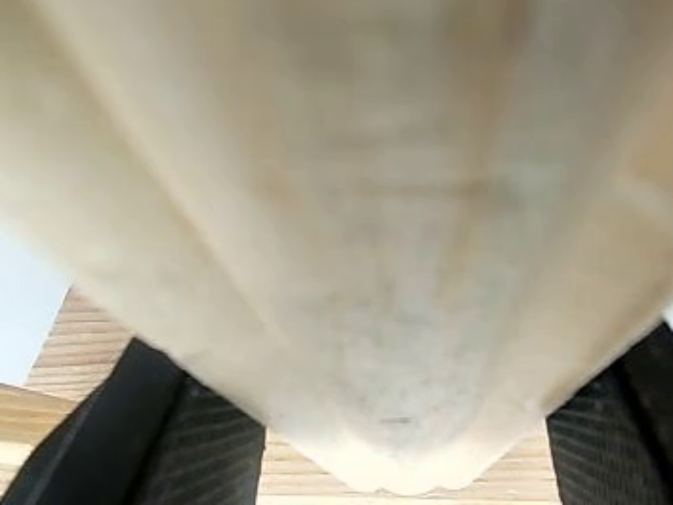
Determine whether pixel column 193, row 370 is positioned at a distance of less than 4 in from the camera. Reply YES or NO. YES
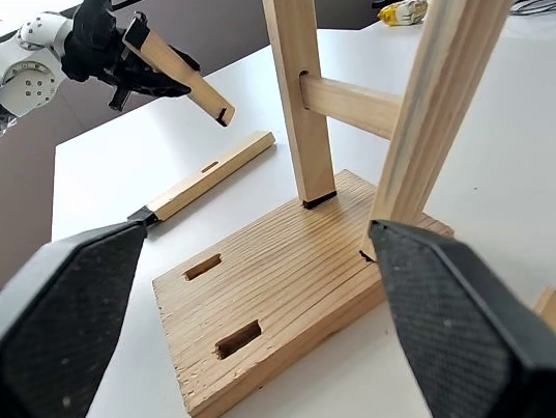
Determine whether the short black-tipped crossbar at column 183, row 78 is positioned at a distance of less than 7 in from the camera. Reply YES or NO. NO
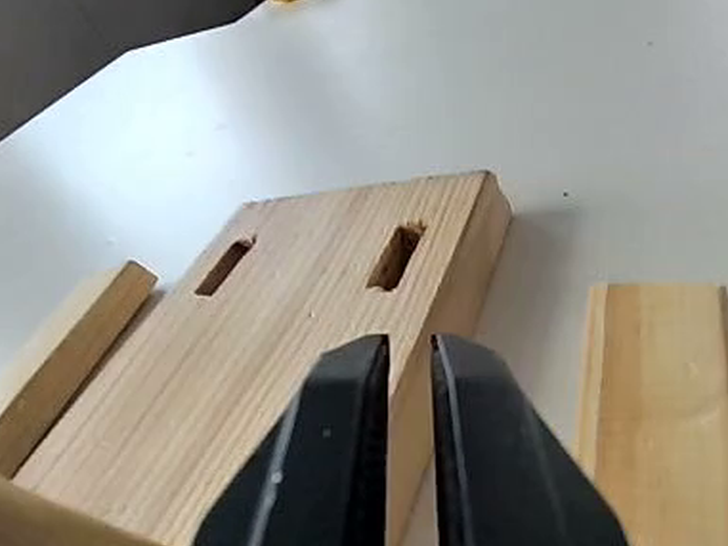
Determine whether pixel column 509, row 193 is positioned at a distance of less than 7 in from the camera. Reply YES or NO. NO
